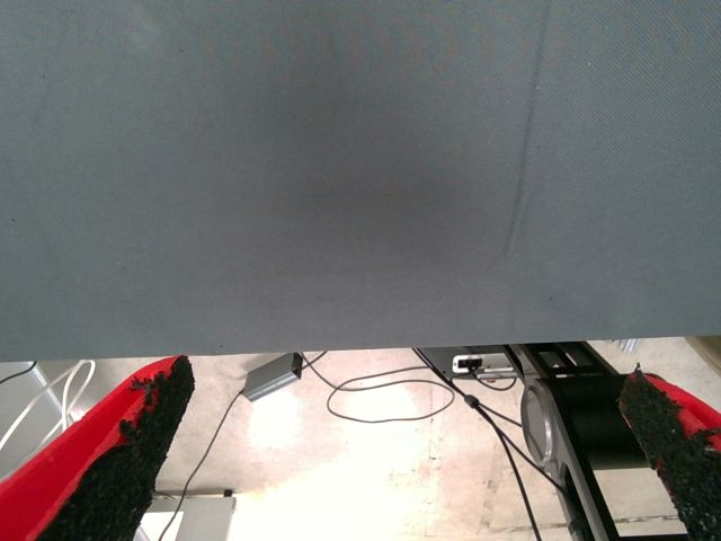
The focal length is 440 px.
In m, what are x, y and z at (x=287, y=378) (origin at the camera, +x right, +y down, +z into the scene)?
(-0.260, 0.330, 1.428)

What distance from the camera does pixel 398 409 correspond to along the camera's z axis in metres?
1.652

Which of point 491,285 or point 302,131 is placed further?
point 491,285

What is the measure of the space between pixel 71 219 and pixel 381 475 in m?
1.884

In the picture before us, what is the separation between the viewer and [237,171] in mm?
220

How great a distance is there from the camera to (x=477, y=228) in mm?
243

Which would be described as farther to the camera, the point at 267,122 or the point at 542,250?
the point at 542,250

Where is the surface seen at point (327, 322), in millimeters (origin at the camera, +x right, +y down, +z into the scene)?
(-25, 29, 277)

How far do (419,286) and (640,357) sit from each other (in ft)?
4.980

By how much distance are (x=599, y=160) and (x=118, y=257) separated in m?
0.264

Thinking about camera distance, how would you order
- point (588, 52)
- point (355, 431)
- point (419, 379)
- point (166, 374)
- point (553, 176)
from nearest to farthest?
point (166, 374), point (588, 52), point (553, 176), point (419, 379), point (355, 431)

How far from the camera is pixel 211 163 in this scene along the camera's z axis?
217 mm

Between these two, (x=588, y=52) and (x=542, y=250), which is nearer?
(x=588, y=52)

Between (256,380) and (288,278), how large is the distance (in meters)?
1.311

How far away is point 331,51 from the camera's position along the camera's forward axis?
192 millimetres

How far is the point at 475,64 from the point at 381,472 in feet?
6.290

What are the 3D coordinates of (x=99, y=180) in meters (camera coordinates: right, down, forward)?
(-0.136, -0.048, 0.220)

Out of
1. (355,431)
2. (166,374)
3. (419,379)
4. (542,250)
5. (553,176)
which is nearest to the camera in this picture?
(166,374)

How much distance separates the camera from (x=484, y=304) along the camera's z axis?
27.3 cm

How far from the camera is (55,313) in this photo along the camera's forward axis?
265 mm

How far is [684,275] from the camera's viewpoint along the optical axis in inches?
10.49

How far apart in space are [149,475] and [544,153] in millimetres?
215

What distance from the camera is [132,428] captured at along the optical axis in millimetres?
73
